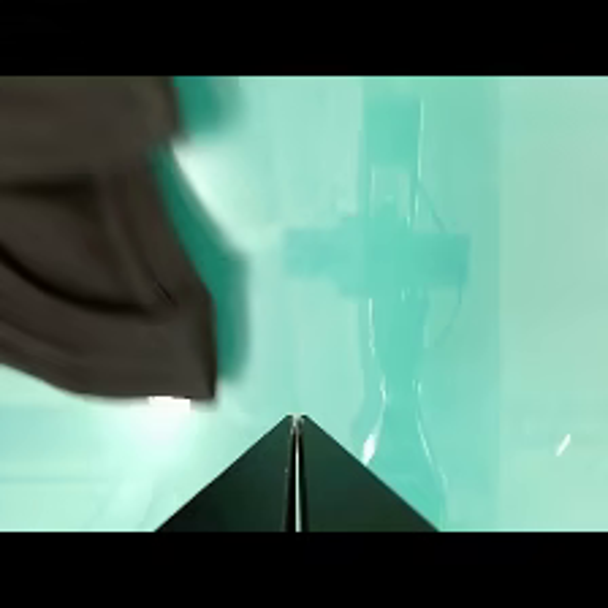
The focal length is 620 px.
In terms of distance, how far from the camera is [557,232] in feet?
0.846

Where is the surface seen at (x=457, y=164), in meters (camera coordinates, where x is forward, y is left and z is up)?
(0.255, -0.079, 0.071)

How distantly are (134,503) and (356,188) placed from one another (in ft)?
0.625

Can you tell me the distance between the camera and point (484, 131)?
250 millimetres

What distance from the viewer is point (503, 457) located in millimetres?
289

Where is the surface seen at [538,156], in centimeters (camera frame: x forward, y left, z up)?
(25.1, -11.0, 7.3)

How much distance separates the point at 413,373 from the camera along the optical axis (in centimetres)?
28.2

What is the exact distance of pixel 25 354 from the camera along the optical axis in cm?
28.2

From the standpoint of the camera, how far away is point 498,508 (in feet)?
0.973

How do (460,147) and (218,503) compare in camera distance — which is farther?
(460,147)

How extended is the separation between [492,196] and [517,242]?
0.073 ft

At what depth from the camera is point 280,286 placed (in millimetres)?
279

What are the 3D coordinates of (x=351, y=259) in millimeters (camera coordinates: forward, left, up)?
(271, -38, 34)

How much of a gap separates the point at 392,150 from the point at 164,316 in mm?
119

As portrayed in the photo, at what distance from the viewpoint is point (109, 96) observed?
25.4 cm

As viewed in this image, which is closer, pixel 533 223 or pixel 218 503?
pixel 218 503

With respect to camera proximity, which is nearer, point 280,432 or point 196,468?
point 280,432

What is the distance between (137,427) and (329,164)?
6.10 inches

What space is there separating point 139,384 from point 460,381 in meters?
0.145

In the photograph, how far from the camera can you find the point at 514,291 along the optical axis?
26.7 cm
